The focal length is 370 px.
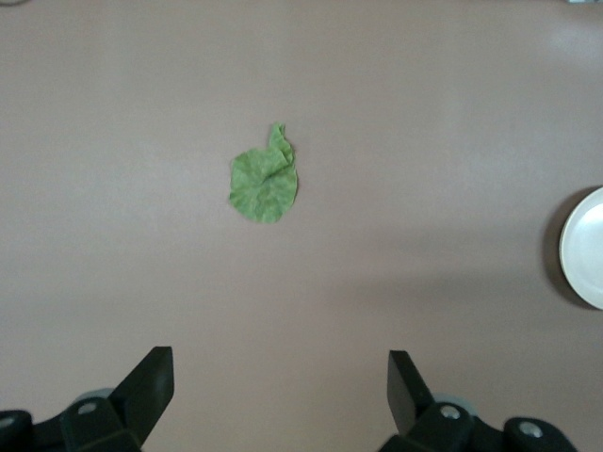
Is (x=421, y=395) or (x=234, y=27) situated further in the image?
(x=234, y=27)

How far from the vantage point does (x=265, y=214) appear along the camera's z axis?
1.854 feet

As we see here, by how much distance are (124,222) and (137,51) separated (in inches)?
10.36

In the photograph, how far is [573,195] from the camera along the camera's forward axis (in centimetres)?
56.8

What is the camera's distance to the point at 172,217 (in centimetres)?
56.7

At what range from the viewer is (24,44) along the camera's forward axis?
551mm

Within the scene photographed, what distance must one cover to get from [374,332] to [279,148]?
323 mm

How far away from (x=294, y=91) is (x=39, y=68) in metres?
0.392

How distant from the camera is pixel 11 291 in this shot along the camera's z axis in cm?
57.1

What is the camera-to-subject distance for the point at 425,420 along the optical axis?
103mm

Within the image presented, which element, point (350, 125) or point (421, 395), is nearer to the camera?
point (421, 395)

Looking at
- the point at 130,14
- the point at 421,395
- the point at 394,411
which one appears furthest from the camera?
the point at 130,14

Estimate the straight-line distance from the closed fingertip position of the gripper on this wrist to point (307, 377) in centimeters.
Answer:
45.1

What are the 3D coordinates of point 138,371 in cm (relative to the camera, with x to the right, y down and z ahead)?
(-5.9, 5.0, 12.8)

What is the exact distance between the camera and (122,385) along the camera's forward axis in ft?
0.390

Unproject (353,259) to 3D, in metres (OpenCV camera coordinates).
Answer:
(0.077, 0.046, 0.571)

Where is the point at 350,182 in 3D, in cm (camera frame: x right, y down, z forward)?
(7.2, -7.4, 56.5)

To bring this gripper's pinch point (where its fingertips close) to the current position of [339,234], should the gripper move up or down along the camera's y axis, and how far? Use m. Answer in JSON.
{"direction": "up", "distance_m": 0.056}

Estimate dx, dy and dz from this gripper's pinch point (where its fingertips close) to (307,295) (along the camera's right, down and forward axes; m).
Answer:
(0.015, 0.040, 0.410)

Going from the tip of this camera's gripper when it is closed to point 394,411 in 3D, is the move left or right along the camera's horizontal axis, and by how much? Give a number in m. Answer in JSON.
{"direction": "right", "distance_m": 0.045}

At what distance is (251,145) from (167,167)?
134 mm

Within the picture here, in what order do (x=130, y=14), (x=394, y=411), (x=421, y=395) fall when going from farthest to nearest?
(x=130, y=14) → (x=394, y=411) → (x=421, y=395)

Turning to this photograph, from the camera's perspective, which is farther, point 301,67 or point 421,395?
point 301,67

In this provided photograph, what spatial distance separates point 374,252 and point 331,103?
0.789 ft

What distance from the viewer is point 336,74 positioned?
556mm

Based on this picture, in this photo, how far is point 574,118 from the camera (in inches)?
22.12

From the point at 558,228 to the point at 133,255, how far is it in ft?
2.196
